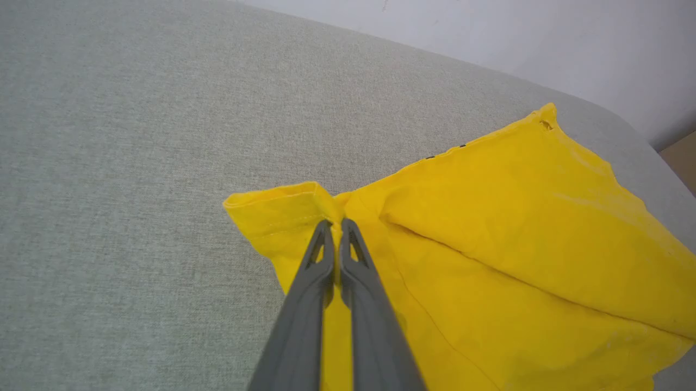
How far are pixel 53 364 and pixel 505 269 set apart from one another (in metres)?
0.256

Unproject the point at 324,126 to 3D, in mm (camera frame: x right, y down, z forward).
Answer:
(-18, -51, 222)

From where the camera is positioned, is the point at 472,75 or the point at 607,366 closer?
the point at 607,366

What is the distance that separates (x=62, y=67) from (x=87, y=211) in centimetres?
14.0

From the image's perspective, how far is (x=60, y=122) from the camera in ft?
0.551

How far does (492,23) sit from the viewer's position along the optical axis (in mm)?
522

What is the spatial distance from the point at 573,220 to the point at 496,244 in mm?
87

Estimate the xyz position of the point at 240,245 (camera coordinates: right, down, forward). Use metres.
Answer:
(-0.062, 0.033, 0.157)

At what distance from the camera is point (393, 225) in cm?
18.1

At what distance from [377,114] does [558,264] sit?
0.620 ft

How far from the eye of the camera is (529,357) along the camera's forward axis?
157mm

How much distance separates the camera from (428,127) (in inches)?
10.16

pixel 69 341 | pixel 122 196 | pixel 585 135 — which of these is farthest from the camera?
pixel 585 135

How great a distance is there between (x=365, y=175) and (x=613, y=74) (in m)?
0.804

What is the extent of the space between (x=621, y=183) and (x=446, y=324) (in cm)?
31.7

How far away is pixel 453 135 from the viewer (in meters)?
0.261

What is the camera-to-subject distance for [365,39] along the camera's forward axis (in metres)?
0.359

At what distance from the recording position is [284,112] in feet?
0.722

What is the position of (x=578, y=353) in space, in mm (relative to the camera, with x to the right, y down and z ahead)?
(149, 106, 165)

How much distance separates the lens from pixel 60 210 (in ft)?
0.465

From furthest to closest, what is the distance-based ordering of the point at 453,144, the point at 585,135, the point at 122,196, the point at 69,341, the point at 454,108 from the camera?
1. the point at 585,135
2. the point at 454,108
3. the point at 453,144
4. the point at 122,196
5. the point at 69,341

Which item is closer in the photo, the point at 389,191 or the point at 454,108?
the point at 389,191

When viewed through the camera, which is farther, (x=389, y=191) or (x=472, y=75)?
(x=472, y=75)
